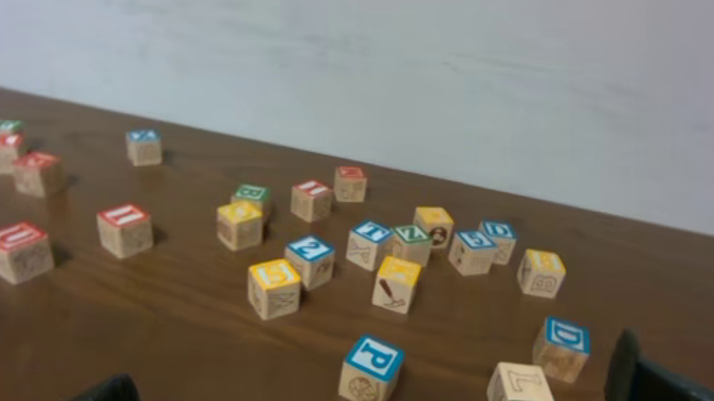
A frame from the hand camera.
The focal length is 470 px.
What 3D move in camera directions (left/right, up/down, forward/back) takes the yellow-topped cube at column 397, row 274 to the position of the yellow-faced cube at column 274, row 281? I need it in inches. left 3.6, then down 0.1, then back 1.1
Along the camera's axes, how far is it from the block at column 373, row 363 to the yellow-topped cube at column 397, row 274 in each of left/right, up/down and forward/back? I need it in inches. right 0.8, then up 1.9, then forward 3.2
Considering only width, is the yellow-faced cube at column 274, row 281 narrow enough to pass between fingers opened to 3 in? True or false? True
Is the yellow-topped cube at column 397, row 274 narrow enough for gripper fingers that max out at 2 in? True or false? True
